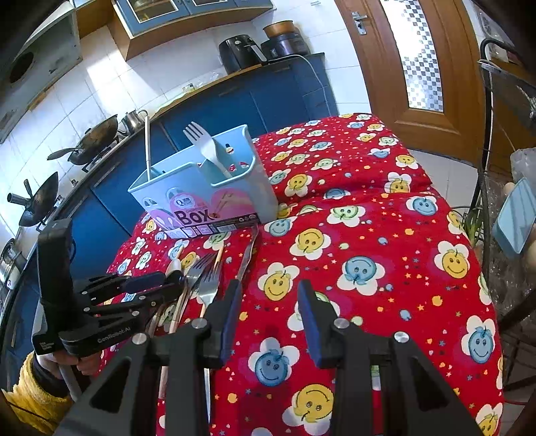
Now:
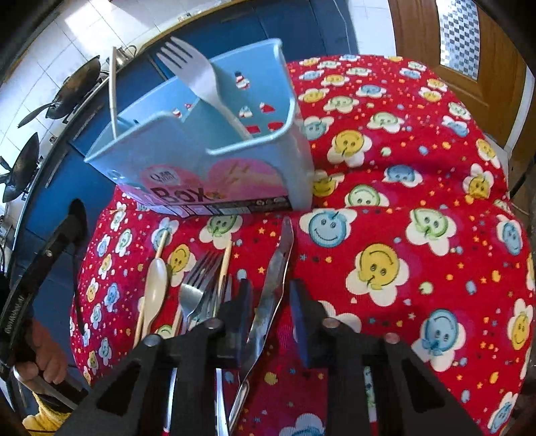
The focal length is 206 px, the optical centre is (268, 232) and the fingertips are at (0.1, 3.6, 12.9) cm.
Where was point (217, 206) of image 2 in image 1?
[215, 225]
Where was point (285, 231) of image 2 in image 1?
[254, 232]
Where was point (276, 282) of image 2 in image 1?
[248, 257]
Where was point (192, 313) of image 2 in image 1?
[193, 285]
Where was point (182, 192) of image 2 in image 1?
[194, 214]
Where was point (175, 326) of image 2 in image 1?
[181, 298]
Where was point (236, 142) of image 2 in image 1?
[225, 179]
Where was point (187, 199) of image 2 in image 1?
[197, 220]
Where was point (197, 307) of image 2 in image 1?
[198, 279]
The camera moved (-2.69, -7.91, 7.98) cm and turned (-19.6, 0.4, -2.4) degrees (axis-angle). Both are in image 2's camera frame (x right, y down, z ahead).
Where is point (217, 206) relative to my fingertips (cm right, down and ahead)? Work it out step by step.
Match in image 1: (215, 225)
Lens distortion: small
With the camera's turn undone = (215, 225) rotated by (19.6, -0.4, 2.4) degrees = (211, 148)
Disparity in y = 148 - 206 = -58 px
Pixels from centre = 148 - 232 = -84 px
Depth = (focal length * move down - pixels from centre * move ahead) / disparity = (206 * (-7.91) - (-84) * 7.98) / (-58) = (-1629.46 - (-670.32)) / (-58) = -959.14 / (-58) = 16.5 cm
Right of the camera = (x - centre x) * depth / focal length = (217 - 268) * 16.5 / 206 = -4.1 cm
Down from the camera = (y - centre y) * depth / focal length = (206 - 232) * 16.5 / 206 = -2.1 cm
From the fingertips = (right, down, depth) - fingertips = (-4.1, -2.1, 16.5) - (0.1, 3.6, 12.9) = (-4.2, -5.7, 3.6) cm
Would the fingertips close on that exact spot? no
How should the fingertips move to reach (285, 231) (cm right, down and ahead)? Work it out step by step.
Match in image 1: (254, 232)
Lens distortion: small
With the camera's turn undone = (254, 232) rotated by (19.6, -0.4, 2.4) degrees = (253, 158)
Disparity in y = 158 - 231 = -73 px
Pixels from centre = 158 - 232 = -74 px
Depth = (focal length * move down - pixels from centre * move ahead) / disparity = (206 * (-7.91) - (-74) * 7.98) / (-73) = (-1629.46 - (-590.52)) / (-73) = -1038.94 / (-73) = 14.2 cm
Right of the camera = (x - centre x) * depth / focal length = (285 - 268) * 14.2 / 206 = 1.2 cm
Down from the camera = (y - centre y) * depth / focal length = (231 - 232) * 14.2 / 206 = -0.1 cm
From the fingertips = (right, down, depth) - fingertips = (1.2, -0.1, 14.2) - (0.1, 3.6, 12.9) = (1.1, -3.7, 1.3) cm
Would the fingertips close on that exact spot? no
